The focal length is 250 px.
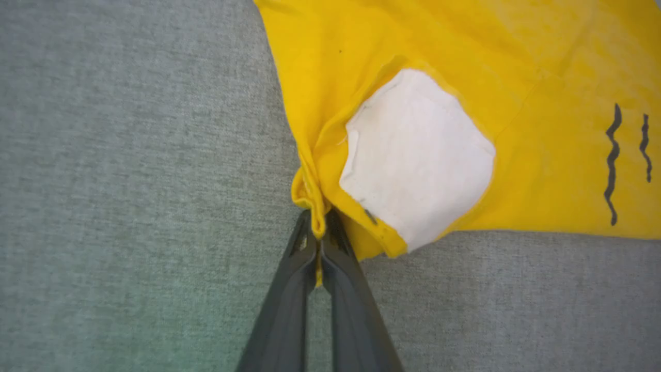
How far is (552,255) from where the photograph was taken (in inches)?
4.36

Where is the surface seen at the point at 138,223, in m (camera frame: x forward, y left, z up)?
(0.083, 0.064, -0.015)

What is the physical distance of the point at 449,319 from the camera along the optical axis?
100 mm

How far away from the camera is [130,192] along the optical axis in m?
0.084

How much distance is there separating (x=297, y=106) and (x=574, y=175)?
0.436 ft

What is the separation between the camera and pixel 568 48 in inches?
5.11

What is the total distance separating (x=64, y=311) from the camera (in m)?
0.076

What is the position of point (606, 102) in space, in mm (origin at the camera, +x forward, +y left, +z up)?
(129, -150, 42)

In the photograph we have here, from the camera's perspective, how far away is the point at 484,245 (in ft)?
0.349

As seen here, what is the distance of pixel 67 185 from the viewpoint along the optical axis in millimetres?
81

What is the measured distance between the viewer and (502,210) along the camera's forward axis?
0.107m

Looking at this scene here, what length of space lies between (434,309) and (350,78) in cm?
9.8

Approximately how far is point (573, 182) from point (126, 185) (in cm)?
18.7

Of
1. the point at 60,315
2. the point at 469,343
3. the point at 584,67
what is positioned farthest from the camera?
the point at 584,67

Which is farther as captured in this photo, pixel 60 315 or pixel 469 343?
pixel 469 343

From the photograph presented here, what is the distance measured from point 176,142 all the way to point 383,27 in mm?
96

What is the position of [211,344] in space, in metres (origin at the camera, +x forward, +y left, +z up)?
(0.083, 0.039, -0.056)

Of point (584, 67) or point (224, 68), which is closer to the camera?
point (224, 68)

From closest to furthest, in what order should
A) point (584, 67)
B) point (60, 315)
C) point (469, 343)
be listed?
point (60, 315)
point (469, 343)
point (584, 67)

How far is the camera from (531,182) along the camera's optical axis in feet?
0.360

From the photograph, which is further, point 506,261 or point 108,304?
point 506,261

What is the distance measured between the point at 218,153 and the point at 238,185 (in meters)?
0.014

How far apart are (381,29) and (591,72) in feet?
0.405
